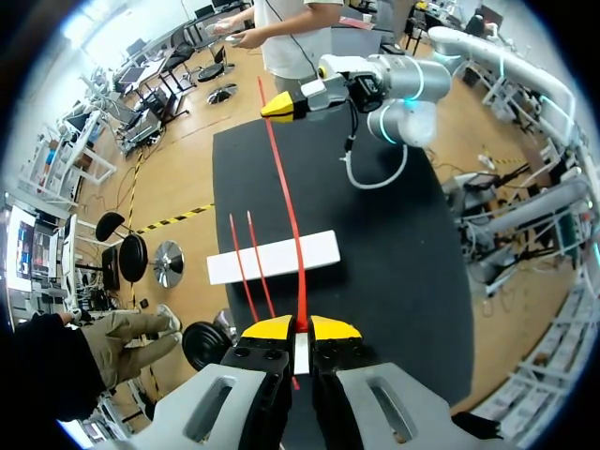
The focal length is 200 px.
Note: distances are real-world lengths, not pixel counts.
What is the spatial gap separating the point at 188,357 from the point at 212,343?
0.648 feet

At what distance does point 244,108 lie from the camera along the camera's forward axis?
5.325 ft

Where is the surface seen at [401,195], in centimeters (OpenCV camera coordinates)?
(27.5, -10.3, 51.0)

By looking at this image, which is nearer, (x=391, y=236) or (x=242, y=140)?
(x=391, y=236)

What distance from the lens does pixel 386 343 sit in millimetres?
426

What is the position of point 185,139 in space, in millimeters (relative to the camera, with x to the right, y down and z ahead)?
(-1226, -951, 1610)

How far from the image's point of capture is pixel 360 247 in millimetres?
488

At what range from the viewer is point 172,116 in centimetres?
166.9

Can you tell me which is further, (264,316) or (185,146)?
(185,146)

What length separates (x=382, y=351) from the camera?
422mm

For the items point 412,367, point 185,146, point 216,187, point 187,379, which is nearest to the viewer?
point 412,367

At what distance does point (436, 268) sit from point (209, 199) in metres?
1.52

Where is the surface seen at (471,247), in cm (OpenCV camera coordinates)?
(110.7, 10.8, 97.4)

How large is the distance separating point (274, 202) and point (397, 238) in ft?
1.13

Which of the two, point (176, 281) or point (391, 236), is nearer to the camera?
point (391, 236)

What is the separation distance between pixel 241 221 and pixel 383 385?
52.5 centimetres

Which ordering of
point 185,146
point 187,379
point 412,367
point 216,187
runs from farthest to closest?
point 185,146
point 187,379
point 216,187
point 412,367

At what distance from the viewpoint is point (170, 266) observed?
1.31m

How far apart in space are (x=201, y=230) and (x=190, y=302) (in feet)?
1.86

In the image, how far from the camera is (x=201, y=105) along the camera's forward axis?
1720 millimetres

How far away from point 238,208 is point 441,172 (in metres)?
1.66

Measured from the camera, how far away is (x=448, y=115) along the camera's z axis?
4.945 ft

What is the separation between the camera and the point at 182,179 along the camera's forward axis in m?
1.50
